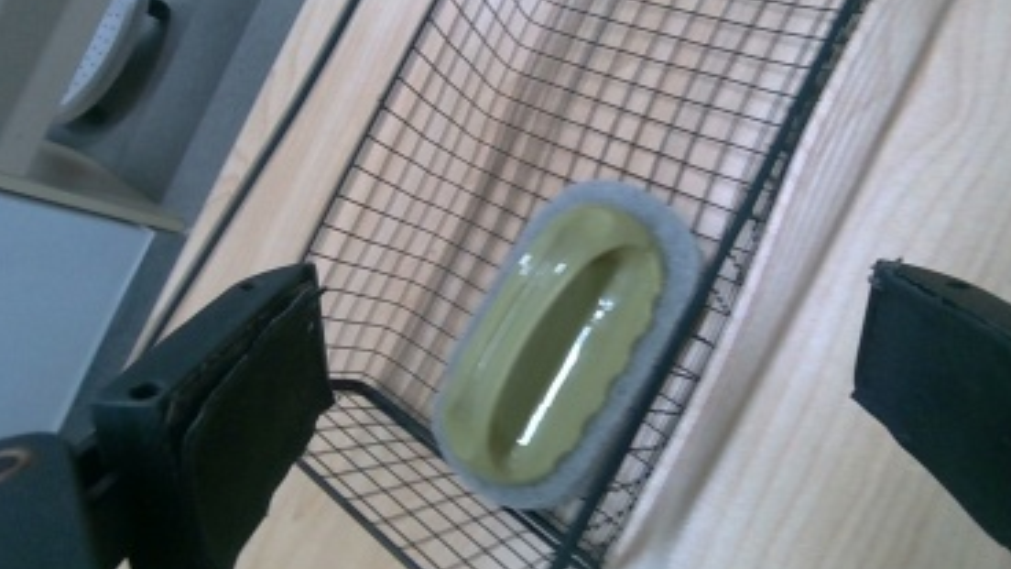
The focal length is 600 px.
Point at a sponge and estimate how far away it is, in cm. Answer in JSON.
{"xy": [561, 344], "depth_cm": 22.3}
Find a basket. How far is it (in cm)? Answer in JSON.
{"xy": [619, 59], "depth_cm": 27.9}
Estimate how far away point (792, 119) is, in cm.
16.6
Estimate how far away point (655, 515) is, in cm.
23.1
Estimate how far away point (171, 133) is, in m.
1.482
